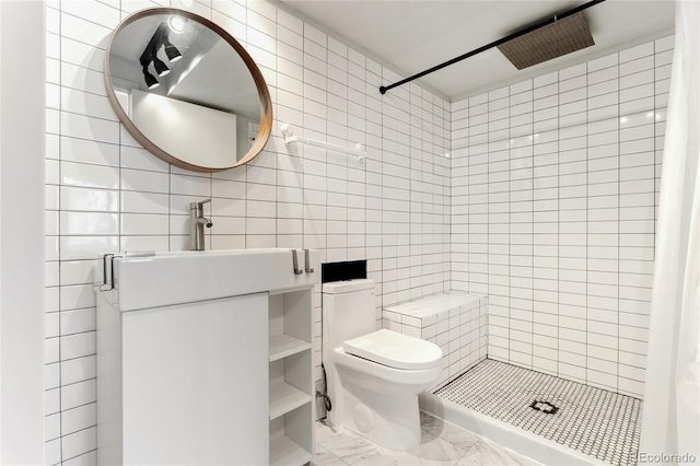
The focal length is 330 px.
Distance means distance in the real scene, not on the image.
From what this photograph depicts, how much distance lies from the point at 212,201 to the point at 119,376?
2.54 feet

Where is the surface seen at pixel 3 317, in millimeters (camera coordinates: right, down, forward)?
(-250, 61, 236)

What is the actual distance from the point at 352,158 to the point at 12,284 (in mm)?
1959

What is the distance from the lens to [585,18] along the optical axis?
1871 millimetres

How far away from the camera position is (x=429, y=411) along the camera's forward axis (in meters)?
2.01

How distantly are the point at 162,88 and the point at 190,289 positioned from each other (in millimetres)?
891

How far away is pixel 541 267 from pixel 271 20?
2423 mm

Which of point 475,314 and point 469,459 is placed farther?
point 475,314

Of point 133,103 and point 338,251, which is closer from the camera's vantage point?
point 133,103

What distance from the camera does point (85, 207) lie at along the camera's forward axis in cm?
118

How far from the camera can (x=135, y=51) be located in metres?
1.30

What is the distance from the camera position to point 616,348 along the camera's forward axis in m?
2.13

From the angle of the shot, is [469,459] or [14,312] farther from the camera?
[469,459]

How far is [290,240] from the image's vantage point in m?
1.76

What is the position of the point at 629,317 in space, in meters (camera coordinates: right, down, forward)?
(1.78, 0.54, 2.08)

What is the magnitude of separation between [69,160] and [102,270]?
416 millimetres

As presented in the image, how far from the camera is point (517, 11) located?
6.01 feet

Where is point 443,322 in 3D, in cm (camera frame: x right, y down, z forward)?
(63, 60, 220)

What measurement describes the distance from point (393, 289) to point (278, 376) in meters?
1.02

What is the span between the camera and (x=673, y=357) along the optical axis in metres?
0.81

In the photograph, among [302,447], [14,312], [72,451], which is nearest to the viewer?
[14,312]

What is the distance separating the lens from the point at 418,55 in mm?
2277

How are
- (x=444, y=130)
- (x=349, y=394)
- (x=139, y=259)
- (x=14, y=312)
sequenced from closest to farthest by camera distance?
(x=14, y=312) < (x=139, y=259) < (x=349, y=394) < (x=444, y=130)
